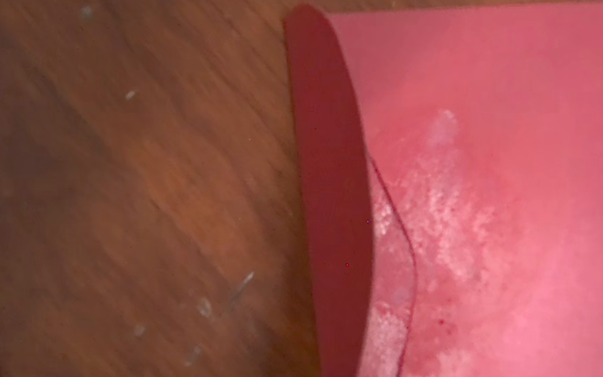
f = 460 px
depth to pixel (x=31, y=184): 0.095 m
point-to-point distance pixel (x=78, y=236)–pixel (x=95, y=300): 0.013 m
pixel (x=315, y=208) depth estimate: 0.092 m
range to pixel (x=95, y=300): 0.094 m
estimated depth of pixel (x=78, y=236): 0.095 m
